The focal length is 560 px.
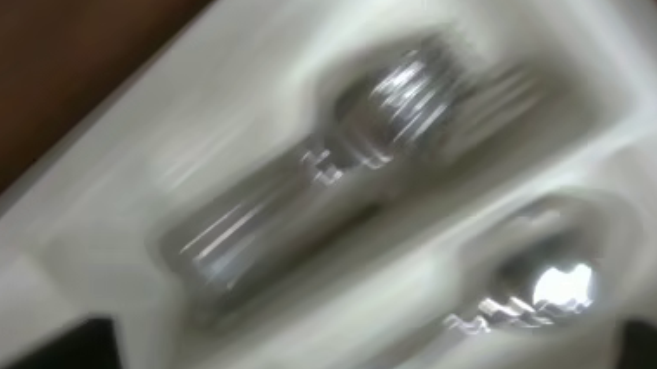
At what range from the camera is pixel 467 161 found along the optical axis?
0.750 ft

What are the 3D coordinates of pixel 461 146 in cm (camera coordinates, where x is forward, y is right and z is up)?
(23.0, 5.5, 1.6)

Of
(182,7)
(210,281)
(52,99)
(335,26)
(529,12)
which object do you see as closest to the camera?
(529,12)

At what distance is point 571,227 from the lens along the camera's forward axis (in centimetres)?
22.5

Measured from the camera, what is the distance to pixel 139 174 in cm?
24.5

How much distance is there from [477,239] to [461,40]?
8.5 centimetres

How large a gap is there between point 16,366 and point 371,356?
21.9cm

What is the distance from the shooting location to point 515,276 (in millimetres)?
239

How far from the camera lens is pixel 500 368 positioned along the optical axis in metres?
0.253

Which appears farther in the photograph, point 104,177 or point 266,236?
point 266,236

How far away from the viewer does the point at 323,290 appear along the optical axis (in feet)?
0.805

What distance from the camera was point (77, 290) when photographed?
278 millimetres

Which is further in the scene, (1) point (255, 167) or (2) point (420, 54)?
(1) point (255, 167)

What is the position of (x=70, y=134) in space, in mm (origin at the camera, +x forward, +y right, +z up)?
(312, -140, 28)

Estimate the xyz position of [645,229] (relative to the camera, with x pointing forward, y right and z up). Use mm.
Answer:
(213, 124, -18)

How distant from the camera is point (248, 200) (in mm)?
275

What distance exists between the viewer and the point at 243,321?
0.265m

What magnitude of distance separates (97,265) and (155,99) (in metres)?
0.104

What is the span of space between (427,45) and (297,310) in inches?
4.89

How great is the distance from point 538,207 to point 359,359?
0.385 feet

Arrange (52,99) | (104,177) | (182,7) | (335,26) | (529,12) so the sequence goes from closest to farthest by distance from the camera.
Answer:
(529,12)
(335,26)
(104,177)
(182,7)
(52,99)

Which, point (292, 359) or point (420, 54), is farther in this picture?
point (292, 359)

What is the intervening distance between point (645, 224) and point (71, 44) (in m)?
0.287
